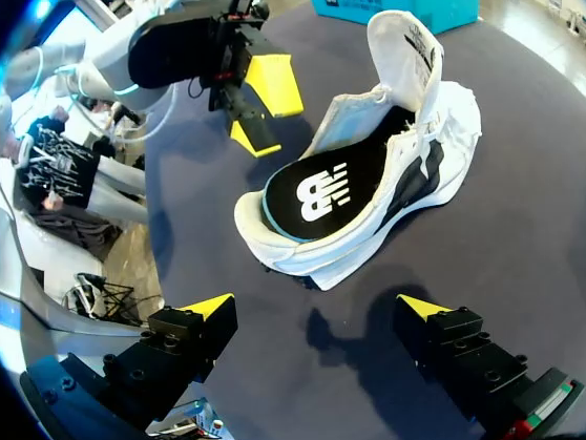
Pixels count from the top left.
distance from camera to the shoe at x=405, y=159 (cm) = 12.3
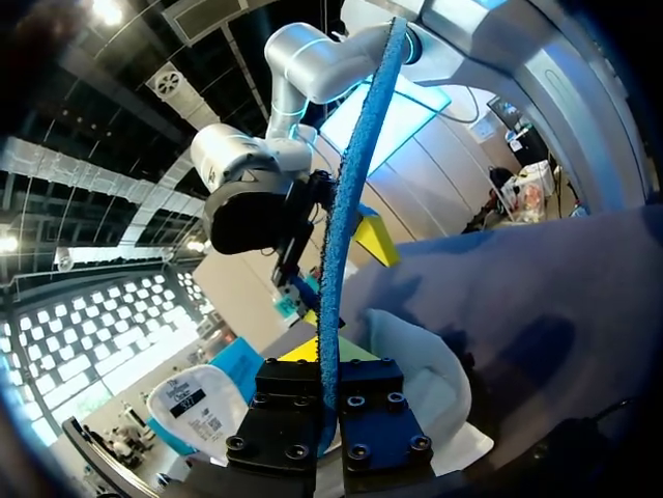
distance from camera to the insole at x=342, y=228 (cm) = 6.1
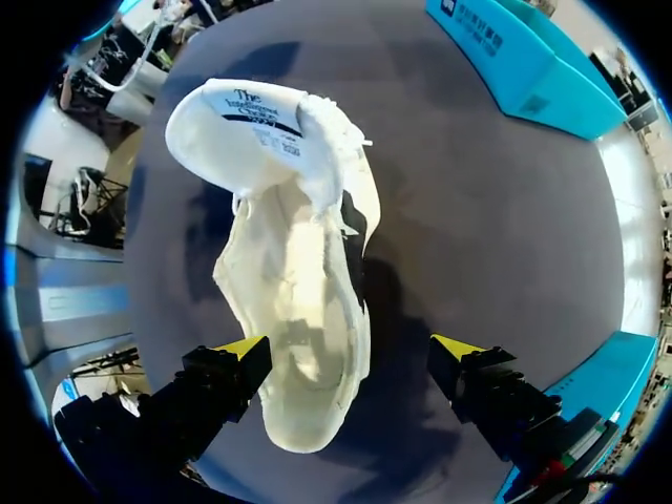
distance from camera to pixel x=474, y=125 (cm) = 21.1
